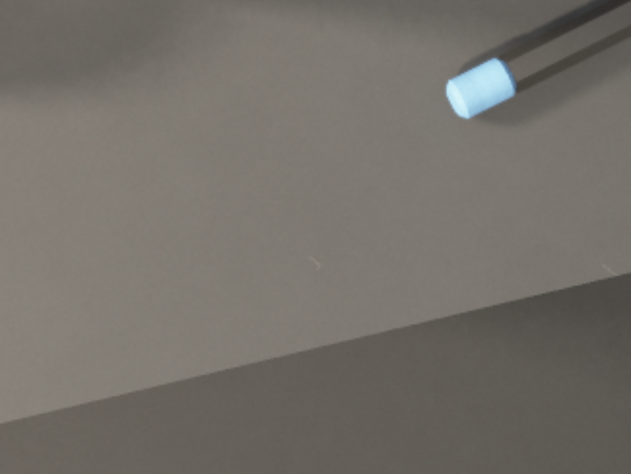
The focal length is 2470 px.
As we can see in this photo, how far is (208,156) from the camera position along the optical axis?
17.00 inches

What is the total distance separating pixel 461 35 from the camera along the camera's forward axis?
0.438 meters

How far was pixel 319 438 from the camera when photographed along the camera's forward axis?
2.504ft

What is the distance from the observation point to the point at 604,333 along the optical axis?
77.4 centimetres

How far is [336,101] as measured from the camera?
435 millimetres

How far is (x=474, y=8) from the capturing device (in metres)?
0.438

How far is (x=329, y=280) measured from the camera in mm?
433

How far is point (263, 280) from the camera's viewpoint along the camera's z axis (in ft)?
1.417
